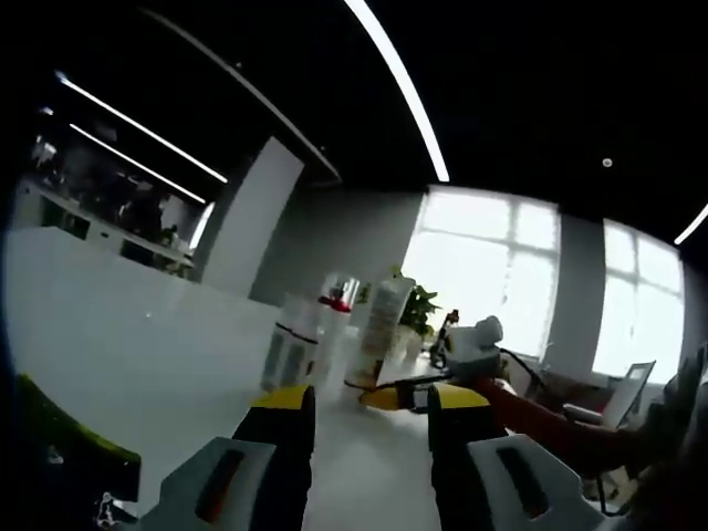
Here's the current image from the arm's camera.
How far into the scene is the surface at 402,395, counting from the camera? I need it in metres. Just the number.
0.257
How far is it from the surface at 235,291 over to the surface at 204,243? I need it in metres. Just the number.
0.708
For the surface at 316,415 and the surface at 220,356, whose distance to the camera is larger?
surface at 220,356
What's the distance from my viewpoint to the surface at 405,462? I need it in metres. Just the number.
0.171
